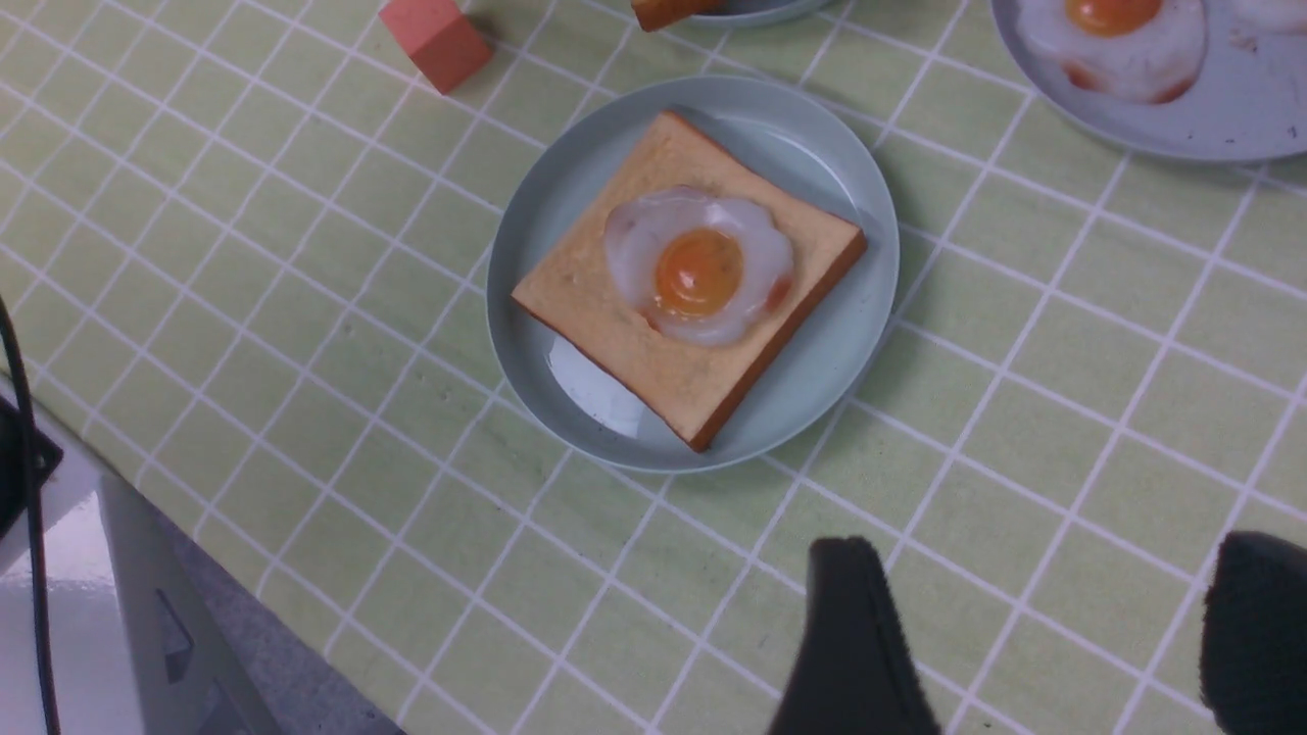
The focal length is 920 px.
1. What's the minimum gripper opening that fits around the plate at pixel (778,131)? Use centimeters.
18.6cm
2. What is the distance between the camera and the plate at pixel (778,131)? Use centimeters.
43.0cm
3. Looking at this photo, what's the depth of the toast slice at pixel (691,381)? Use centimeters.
39.2cm
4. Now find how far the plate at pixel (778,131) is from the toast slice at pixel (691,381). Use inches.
5.1in
